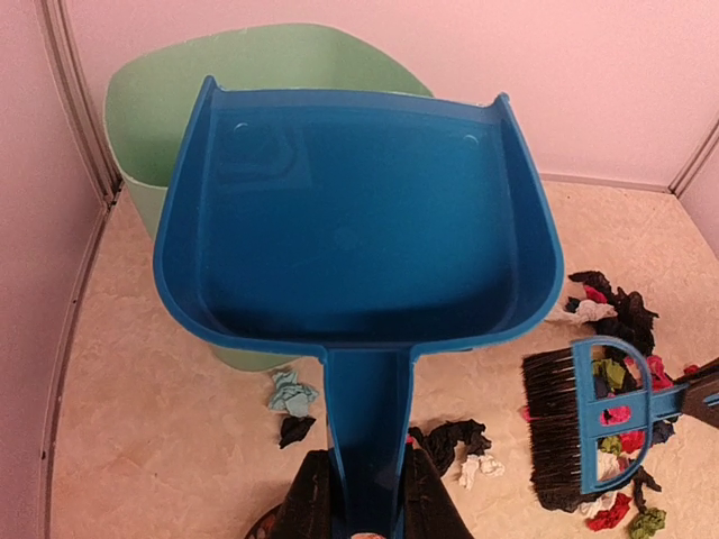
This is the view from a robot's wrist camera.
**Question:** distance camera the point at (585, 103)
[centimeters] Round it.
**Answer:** 55 centimeters

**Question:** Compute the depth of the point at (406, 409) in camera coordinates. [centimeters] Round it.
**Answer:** 9 centimeters

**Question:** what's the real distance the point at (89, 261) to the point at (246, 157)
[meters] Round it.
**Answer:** 0.49 meters

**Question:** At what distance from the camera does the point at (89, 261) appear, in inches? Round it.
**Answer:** 19 inches

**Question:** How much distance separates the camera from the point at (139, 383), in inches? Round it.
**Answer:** 14 inches

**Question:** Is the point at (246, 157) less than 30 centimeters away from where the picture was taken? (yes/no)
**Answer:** yes

